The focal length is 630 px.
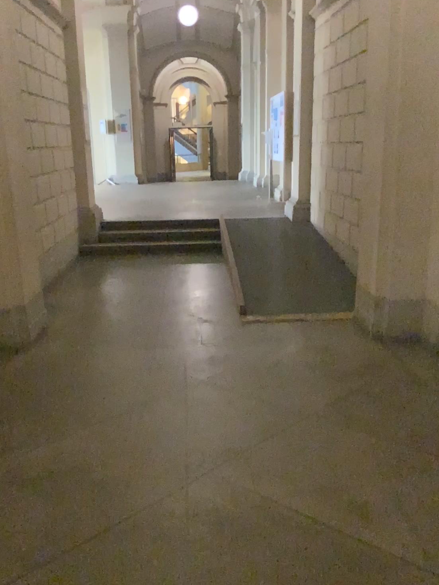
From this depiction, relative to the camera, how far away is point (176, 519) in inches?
100

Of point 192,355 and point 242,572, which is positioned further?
point 192,355

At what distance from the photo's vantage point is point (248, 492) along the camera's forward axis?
274cm

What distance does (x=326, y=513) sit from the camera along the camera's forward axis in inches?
101

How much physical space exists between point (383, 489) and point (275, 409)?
38.1 inches

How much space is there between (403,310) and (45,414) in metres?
2.68

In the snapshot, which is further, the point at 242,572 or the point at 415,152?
the point at 415,152

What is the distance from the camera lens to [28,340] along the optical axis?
486cm

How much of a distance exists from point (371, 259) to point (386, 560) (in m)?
2.90

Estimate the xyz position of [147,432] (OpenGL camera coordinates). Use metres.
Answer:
(-0.38, -0.74, -3.32)

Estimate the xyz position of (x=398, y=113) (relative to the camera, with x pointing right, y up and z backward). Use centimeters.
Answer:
(124, 124, -449)

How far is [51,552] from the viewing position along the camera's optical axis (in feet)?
7.65

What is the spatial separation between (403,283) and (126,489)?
9.05 feet

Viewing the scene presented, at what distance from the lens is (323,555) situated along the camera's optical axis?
231cm

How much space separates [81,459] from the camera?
9.97 ft

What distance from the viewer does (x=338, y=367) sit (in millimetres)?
4240

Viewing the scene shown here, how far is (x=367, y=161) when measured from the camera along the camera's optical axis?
484cm

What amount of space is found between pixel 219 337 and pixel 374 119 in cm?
198

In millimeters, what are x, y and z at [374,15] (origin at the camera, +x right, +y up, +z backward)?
(1133, 2033, -4767)

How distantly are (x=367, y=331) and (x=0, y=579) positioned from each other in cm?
349
